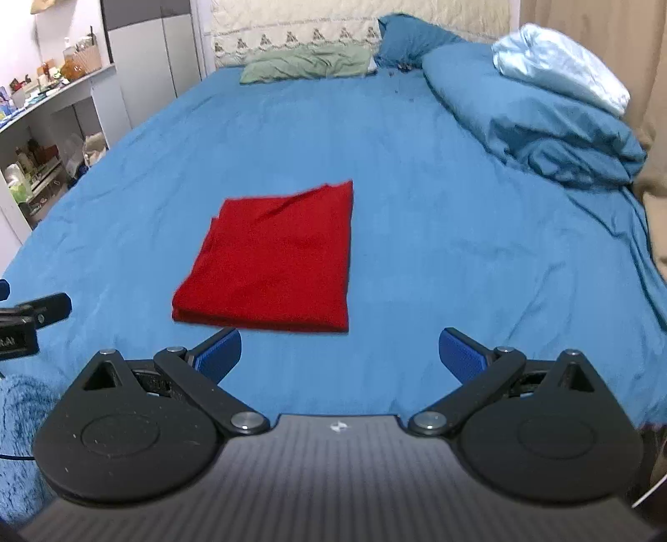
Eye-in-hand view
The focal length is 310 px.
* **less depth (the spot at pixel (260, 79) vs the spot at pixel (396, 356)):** spot at pixel (396, 356)
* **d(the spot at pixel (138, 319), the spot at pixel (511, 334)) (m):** 0.510
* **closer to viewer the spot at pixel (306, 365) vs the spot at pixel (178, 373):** spot at pixel (178, 373)
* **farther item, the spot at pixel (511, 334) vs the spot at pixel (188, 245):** spot at pixel (188, 245)
